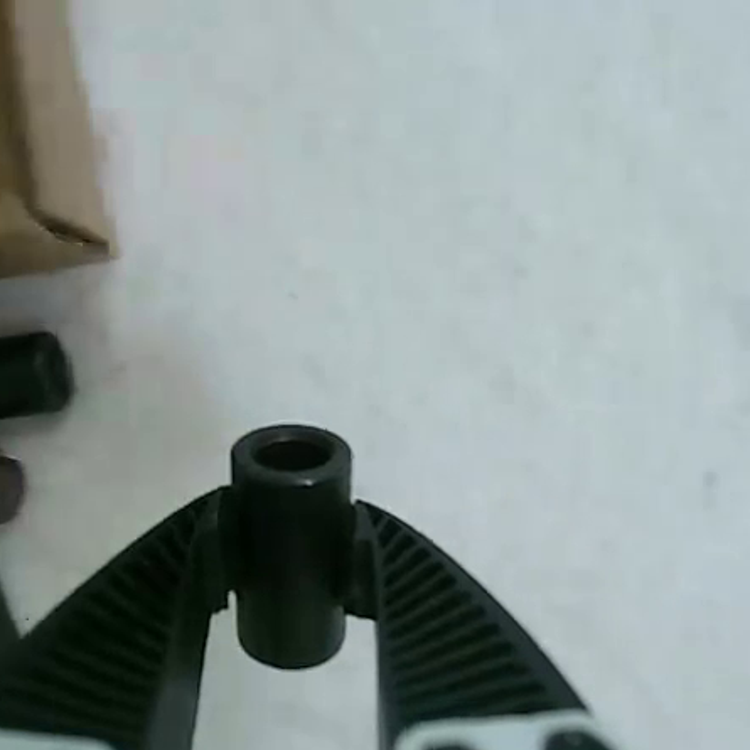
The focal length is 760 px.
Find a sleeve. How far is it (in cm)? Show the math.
Pixel: (290, 590)
Edges: (291, 425), (299, 669)
Size in the image = sqrt((299 - 291)^2 + (669 - 425)^2) = 244 px
True size: about 4.1 cm
Depth = focal length * true size / size in the image = 760 * 4.1 / 244 = 12.8 cm
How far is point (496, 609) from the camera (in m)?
0.100
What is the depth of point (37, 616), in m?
0.181
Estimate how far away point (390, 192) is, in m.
0.163
